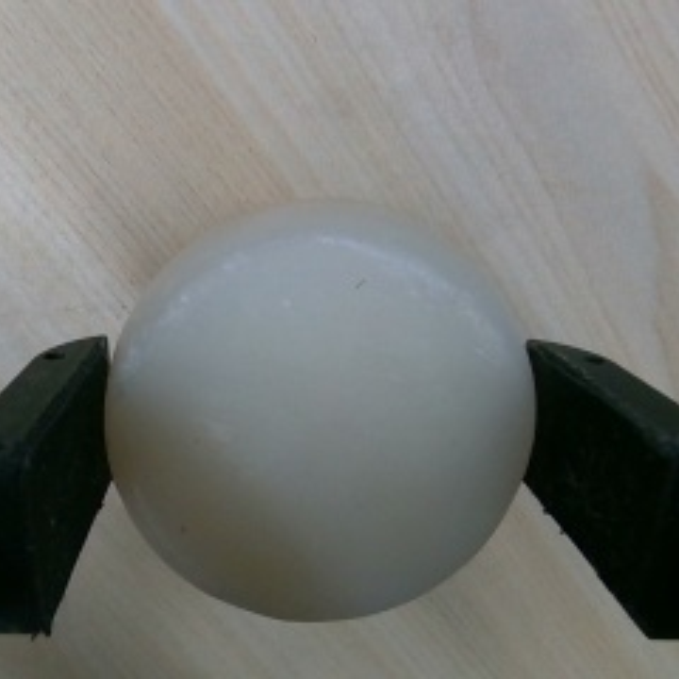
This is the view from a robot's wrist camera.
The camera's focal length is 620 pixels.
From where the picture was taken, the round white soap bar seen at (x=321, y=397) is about 8 centimeters away.
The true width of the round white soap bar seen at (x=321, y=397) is 6 centimeters.
